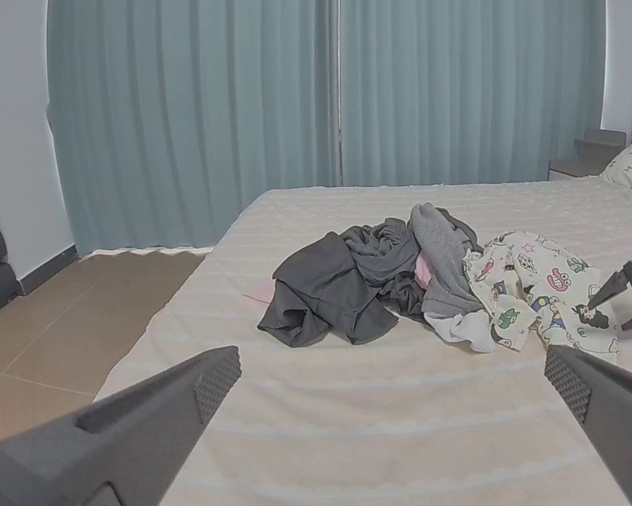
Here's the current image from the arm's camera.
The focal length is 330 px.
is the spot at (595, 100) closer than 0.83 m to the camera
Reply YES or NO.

NO.

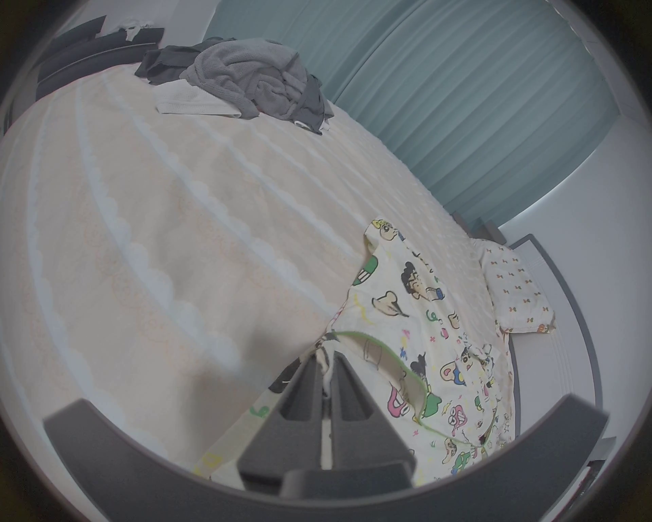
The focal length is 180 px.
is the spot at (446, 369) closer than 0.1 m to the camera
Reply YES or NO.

NO.

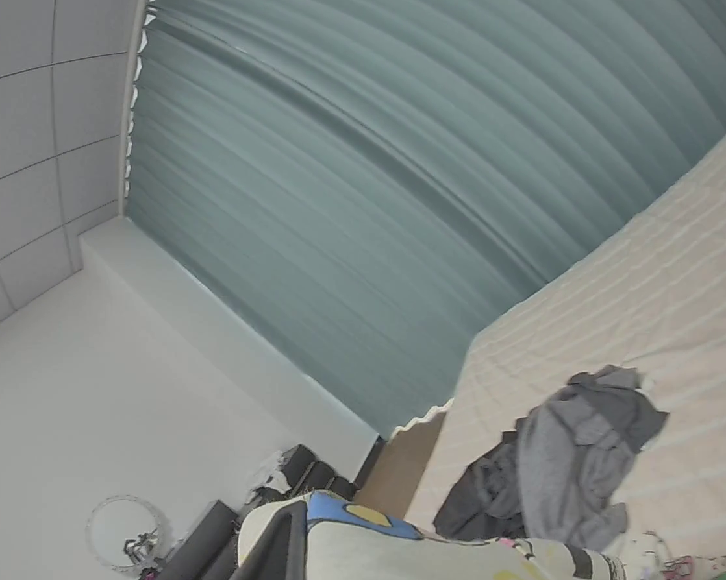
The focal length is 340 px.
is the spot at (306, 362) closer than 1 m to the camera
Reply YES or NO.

NO.

